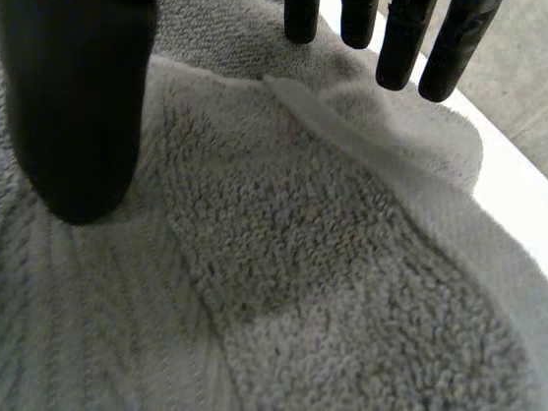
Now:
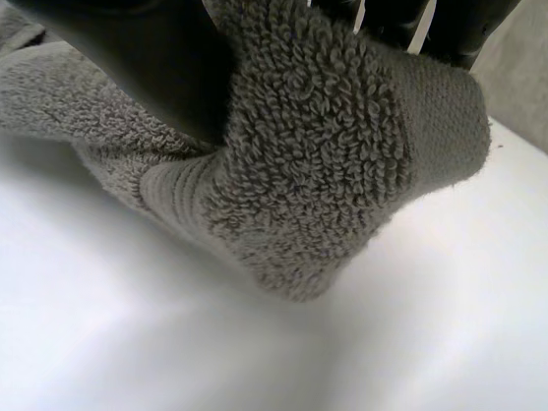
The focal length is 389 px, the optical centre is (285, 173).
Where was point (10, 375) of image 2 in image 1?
out of view
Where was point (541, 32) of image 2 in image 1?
out of view
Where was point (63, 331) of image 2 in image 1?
out of view
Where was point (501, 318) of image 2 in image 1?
out of view
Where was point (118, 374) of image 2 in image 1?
out of view
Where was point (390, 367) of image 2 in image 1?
out of view
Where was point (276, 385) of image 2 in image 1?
out of view
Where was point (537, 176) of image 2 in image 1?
out of view
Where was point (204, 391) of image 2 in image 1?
out of view
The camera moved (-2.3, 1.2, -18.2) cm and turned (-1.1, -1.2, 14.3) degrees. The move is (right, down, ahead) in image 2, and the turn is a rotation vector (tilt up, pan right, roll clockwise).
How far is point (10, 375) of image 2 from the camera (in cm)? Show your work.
Same point in image 1: out of view, so can't triangulate
Depth ≈ 21.5 cm
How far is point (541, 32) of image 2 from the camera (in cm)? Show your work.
Same point in image 1: out of view, so can't triangulate
Depth ≈ 56.8 cm
